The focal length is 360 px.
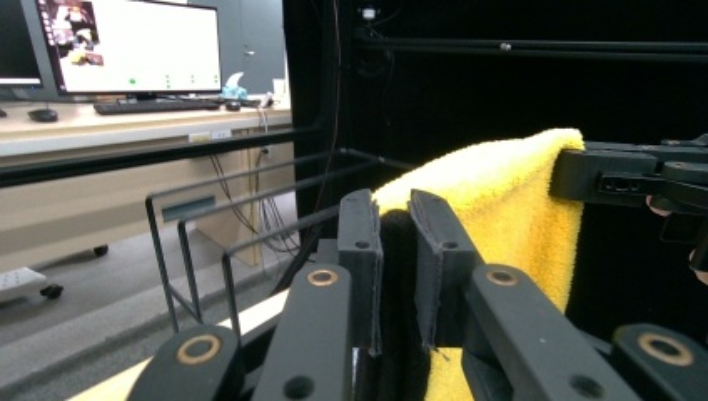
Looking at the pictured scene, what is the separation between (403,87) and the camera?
4.412ft

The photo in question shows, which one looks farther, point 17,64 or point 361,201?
point 17,64

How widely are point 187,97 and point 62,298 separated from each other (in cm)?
97.8

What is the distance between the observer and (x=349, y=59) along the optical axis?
1.35 meters

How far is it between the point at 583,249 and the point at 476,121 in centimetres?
50.7

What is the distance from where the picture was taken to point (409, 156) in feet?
4.64

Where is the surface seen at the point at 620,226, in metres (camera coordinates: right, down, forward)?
(0.728, 0.072, 0.975)

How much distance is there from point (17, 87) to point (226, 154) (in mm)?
735

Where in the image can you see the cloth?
(503, 208)

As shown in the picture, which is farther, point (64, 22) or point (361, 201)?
point (64, 22)

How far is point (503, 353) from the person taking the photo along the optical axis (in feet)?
0.18

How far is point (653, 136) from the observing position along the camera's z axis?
879 mm

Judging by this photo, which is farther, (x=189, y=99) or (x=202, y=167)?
(x=189, y=99)

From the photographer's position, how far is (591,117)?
3.152ft

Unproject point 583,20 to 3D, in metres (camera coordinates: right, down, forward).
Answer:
(0.589, -0.456, 0.913)

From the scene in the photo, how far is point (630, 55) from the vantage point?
83.6 centimetres

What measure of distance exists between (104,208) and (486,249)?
140.1 centimetres

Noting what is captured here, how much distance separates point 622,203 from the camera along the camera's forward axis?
0.16 metres
